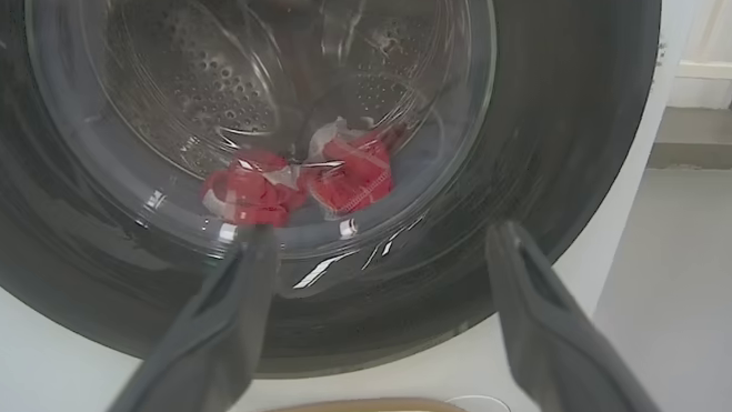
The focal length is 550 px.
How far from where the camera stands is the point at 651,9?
0.996 feet

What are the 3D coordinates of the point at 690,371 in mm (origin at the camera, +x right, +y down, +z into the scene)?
(448, 229, 755)

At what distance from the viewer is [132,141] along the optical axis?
432 millimetres

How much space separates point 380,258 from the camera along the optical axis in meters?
0.421

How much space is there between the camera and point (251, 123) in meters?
0.446

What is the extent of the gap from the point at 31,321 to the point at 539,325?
472mm

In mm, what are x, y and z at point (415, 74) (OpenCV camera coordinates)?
(38, -100, 406)

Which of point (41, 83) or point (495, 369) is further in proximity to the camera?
point (495, 369)

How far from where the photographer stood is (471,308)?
0.416m

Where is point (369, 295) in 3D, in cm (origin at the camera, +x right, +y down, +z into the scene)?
(0.3, 6.8, 42.2)

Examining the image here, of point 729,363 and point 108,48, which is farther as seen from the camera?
point 729,363

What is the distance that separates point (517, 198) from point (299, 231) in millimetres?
176

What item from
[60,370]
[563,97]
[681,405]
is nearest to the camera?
[563,97]

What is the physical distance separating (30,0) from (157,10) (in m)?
0.080

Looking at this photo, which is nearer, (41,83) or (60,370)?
(41,83)

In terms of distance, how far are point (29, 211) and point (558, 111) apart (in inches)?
13.99

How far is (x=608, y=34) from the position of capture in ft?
1.023

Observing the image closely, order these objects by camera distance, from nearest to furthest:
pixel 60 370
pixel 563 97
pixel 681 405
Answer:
pixel 563 97 → pixel 60 370 → pixel 681 405

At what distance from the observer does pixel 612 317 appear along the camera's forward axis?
0.834 m

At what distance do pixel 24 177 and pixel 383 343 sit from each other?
0.918ft

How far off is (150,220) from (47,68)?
0.427ft

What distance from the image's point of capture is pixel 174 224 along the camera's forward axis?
0.428m

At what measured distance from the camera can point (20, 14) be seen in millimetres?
319
